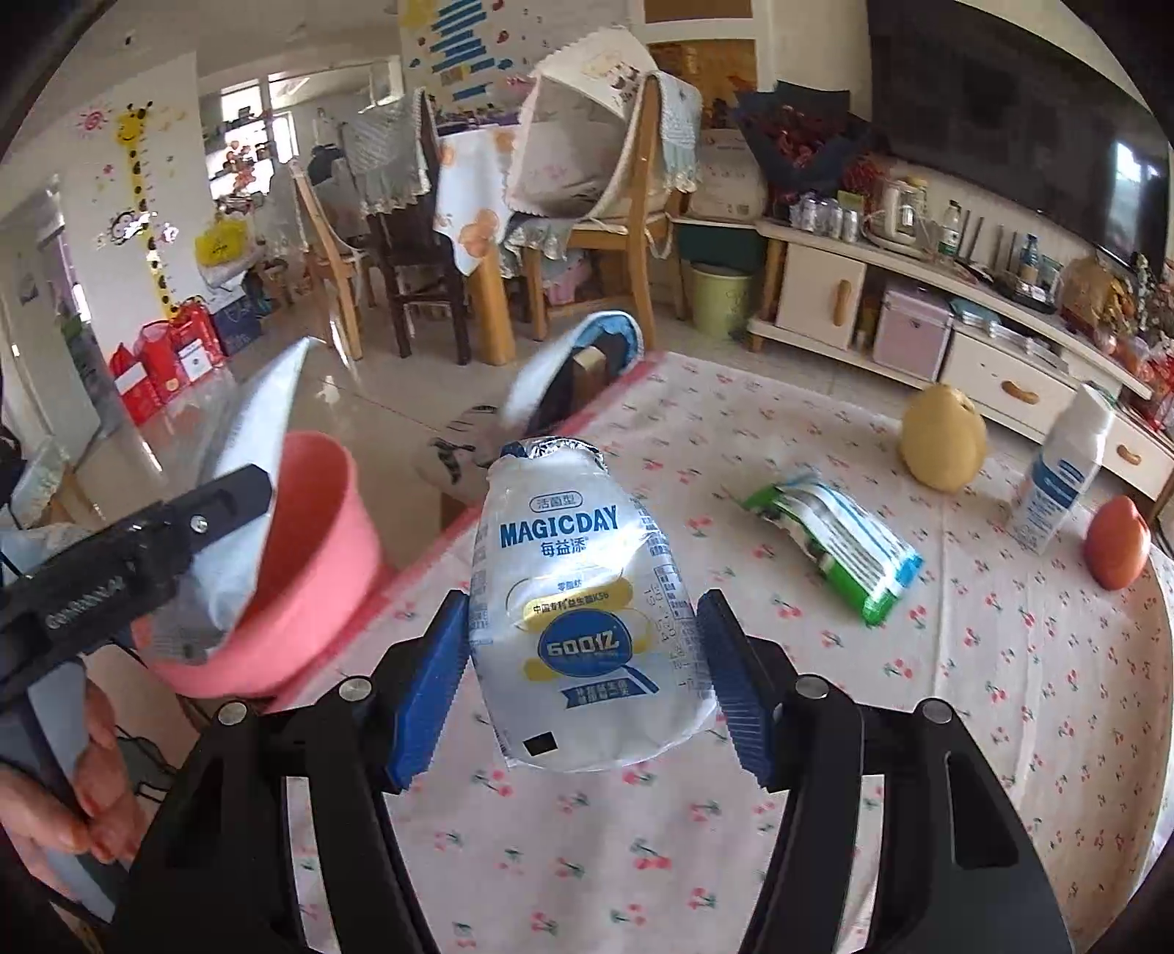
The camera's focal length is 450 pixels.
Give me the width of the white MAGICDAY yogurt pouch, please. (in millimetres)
55 millimeters
